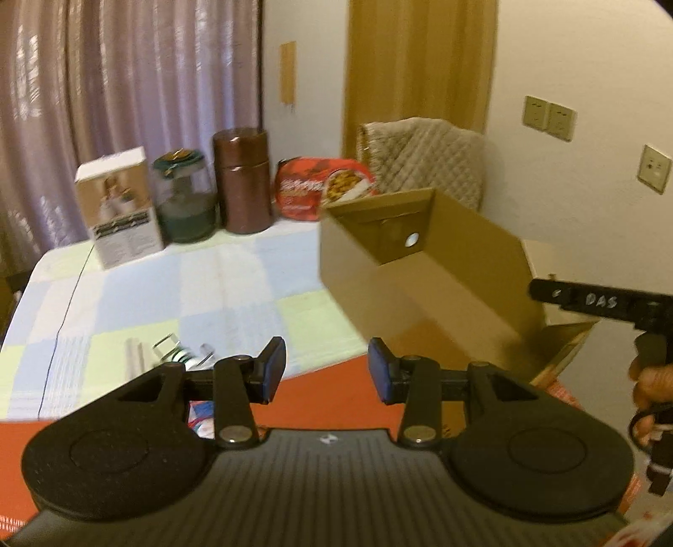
closest to cam between the pale blue-and-green checked cloth near (176, 294) and the point at (308, 254)? the pale blue-and-green checked cloth near (176, 294)
Camera-wise, the point at (263, 291) or the point at (568, 221), which is closer? the point at (263, 291)
Find the distance between the point at (210, 425) and the pale blue-and-green checked cloth near (176, 294). ~0.258 m
Range to the point at (136, 206)? ~0.465 m
what depth is the point at (210, 425) at ~0.248 m
checking depth order, the point at (64, 256) or the point at (251, 5) nearer the camera? the point at (64, 256)
